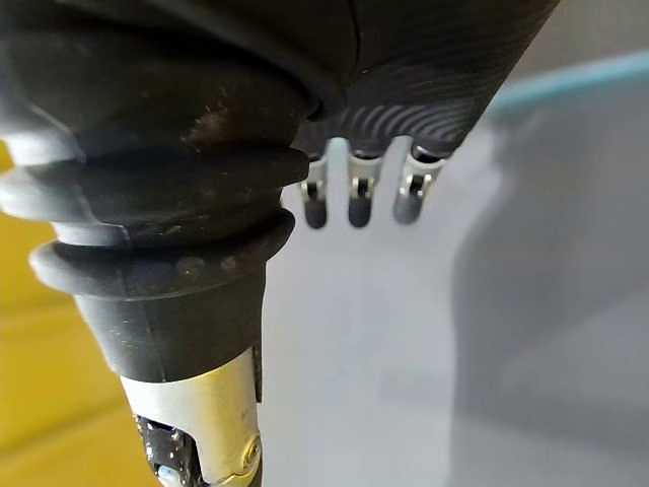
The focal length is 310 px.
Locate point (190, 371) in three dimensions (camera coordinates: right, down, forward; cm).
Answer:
(-3.4, 3.1, 8.2)

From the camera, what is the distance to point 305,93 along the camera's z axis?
0.206ft

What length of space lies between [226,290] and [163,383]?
33 millimetres

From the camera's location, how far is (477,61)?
0.213 feet

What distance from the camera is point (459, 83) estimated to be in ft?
0.236

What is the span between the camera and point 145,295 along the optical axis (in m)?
0.062

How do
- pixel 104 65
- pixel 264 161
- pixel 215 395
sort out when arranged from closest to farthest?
pixel 104 65 < pixel 264 161 < pixel 215 395

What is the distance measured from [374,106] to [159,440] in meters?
0.113

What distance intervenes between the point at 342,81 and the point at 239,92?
22mm

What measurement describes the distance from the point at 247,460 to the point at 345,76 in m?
0.120

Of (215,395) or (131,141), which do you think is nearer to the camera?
(131,141)

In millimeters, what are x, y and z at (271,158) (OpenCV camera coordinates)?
(-9, -20, 63)

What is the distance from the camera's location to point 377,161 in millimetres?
141

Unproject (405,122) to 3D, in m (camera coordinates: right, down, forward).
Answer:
(0.025, -0.038, 0.087)

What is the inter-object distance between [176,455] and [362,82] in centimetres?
11.6

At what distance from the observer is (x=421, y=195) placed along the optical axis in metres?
0.160

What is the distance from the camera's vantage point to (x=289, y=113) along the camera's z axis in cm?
6.3

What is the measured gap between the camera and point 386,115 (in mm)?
84

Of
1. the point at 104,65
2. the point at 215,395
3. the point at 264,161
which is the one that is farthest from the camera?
the point at 215,395

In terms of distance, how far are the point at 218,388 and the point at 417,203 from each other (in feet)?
0.434

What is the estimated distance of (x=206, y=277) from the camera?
6.3 centimetres

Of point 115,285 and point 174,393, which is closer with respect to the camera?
point 115,285
